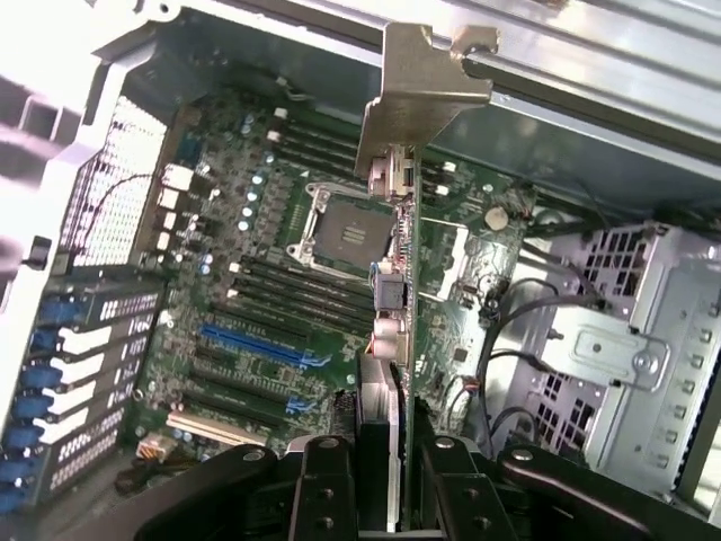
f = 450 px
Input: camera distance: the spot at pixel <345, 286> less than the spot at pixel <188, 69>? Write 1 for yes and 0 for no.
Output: 0
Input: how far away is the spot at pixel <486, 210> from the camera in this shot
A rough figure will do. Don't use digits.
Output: Fifteen inches.
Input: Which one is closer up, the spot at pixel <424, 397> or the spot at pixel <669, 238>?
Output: The spot at pixel <669, 238>.
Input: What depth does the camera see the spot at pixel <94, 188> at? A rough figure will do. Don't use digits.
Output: Ten inches.
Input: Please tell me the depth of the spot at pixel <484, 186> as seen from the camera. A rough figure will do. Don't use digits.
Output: Fifteen inches.
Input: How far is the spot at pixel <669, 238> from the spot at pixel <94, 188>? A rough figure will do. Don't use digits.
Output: Fifteen inches.
